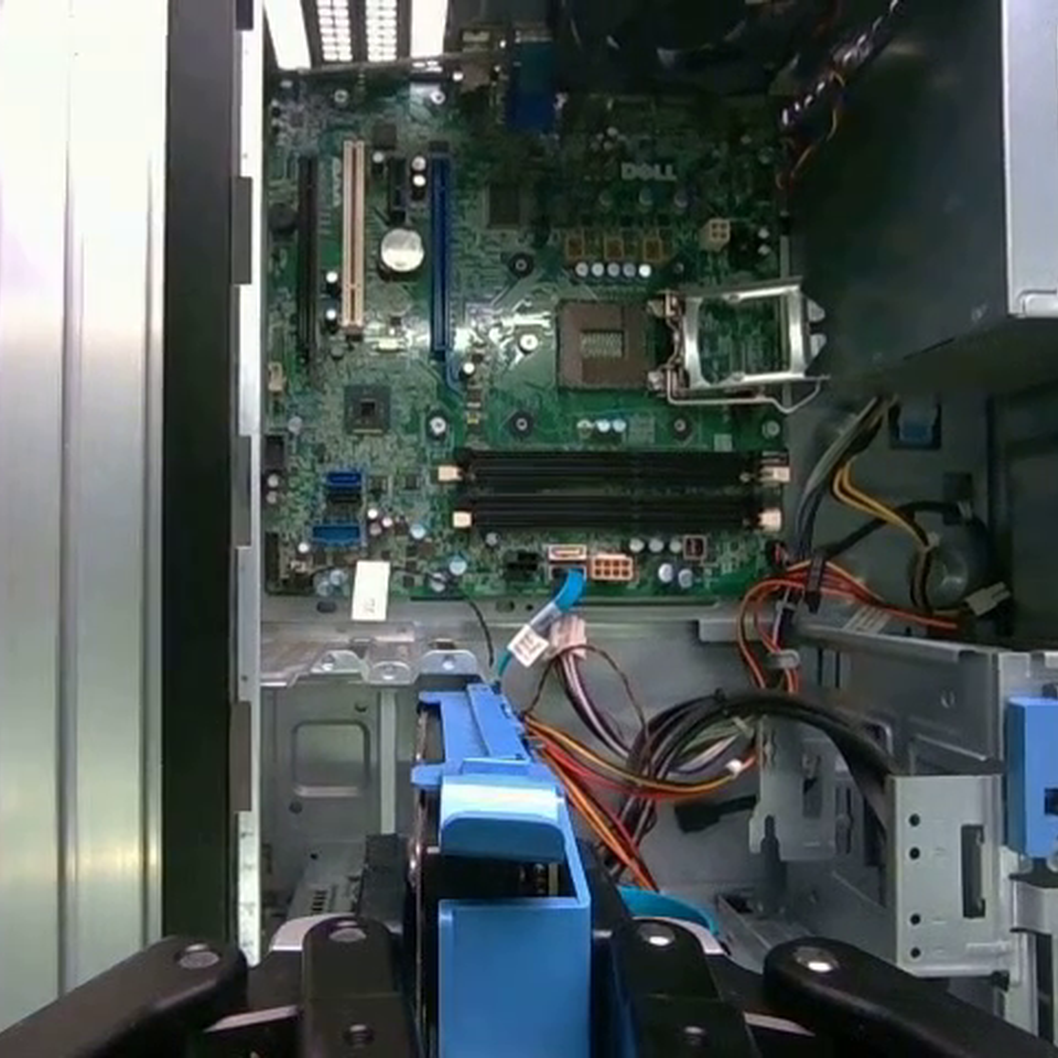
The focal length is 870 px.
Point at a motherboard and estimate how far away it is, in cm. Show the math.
Pixel: (483, 252)
Edges: (521, 596), (528, 100)
Size in the image = √((528 - 521)² + (596 - 100)²) = 496 px
Real size ≈ 23.0 cm
Distance from the camera = focal length · real size / size in the image = 870 · 23.0 / 496 = 40.3 cm
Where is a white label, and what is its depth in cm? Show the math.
Pixel: (371, 574)
Edges: (368, 621), (373, 562)
Size in the image = √((373 - 368)² + (621 - 562)²) = 59 px
Real size ≈ 2.4 cm
Distance from the camera = focal length · real size / size in the image = 870 · 2.4 / 59 = 35.4 cm
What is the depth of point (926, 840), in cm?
26.2
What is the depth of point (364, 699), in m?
0.413
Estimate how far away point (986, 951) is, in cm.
26.2
